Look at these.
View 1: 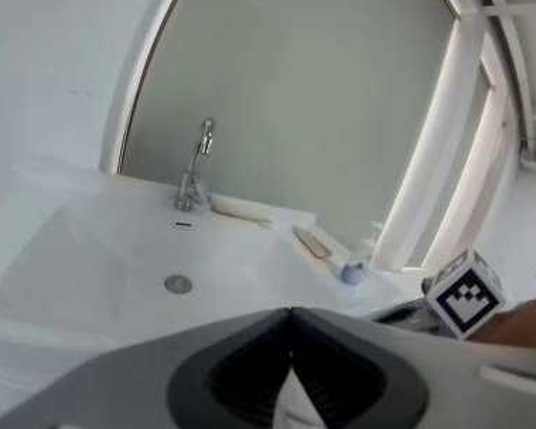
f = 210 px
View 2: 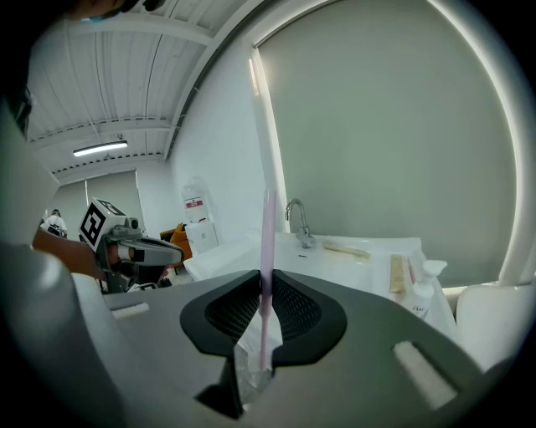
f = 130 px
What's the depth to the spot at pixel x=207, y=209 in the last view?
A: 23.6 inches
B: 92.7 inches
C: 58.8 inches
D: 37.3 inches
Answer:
C: 58.8 inches
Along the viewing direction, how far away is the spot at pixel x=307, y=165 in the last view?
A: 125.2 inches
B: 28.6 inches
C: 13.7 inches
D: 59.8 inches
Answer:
B: 28.6 inches
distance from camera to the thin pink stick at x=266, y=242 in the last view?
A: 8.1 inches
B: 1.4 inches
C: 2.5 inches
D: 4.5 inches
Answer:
D: 4.5 inches
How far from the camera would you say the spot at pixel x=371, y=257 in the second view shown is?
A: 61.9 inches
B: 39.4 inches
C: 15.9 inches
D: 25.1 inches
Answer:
C: 15.9 inches
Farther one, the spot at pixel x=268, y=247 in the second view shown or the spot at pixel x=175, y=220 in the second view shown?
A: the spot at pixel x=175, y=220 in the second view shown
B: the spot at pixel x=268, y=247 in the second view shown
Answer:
A: the spot at pixel x=175, y=220 in the second view shown
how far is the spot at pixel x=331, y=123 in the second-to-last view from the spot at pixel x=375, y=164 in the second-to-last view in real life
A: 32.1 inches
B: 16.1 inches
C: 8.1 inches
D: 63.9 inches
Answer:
B: 16.1 inches
